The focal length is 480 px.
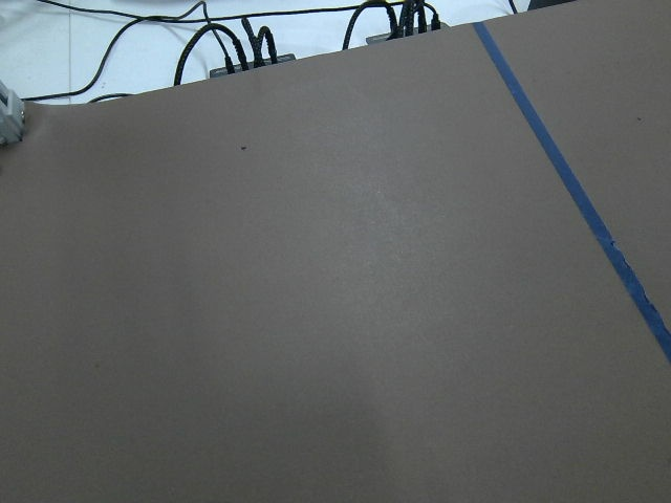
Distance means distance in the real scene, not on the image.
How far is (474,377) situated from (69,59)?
0.567 m

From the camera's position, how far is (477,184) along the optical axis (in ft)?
1.108

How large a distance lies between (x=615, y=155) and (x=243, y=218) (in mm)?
268

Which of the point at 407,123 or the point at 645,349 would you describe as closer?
the point at 645,349

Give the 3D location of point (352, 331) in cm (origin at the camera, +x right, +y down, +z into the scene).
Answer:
(1.0, 4.9, 29.1)

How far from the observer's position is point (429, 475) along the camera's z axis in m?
0.253

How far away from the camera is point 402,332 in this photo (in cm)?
29.0

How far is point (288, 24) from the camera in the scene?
578 mm

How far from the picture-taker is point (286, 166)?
350mm

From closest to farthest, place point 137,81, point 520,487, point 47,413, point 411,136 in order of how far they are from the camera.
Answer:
point 520,487 → point 47,413 → point 411,136 → point 137,81

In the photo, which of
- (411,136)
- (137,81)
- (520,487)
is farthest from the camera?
(137,81)

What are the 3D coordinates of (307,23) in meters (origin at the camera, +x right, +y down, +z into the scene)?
(-0.035, -0.270, 0.578)

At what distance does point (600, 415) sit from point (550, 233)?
11.5 centimetres

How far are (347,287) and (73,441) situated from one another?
0.176m

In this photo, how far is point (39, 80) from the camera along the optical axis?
549 mm

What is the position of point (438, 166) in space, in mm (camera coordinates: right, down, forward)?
(73, -60, 346)

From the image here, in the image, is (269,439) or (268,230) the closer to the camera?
(269,439)

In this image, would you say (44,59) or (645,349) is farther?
(44,59)

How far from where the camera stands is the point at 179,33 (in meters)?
0.578

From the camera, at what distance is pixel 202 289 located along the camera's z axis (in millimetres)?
306

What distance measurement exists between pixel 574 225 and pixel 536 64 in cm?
15.1

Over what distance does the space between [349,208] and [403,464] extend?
6.43 inches

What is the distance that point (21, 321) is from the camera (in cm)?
29.9
